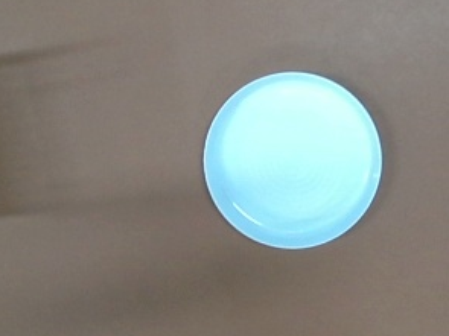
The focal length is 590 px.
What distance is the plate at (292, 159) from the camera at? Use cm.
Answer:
Its depth is about 62.4 centimetres.
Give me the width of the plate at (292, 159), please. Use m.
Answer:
It measures about 0.187 metres.
